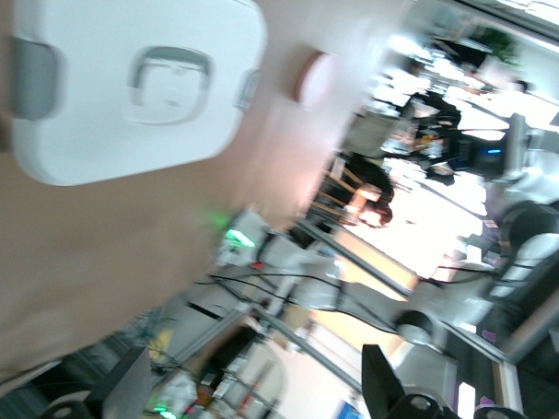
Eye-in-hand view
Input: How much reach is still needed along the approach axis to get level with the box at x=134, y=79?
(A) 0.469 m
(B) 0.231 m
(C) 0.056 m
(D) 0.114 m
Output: B
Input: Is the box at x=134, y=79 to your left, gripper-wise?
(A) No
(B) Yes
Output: B
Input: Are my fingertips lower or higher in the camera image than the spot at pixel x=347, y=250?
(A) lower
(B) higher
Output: A
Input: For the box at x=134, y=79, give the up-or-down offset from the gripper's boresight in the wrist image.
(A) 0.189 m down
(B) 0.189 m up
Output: B
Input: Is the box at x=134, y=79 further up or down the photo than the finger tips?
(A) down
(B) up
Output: B
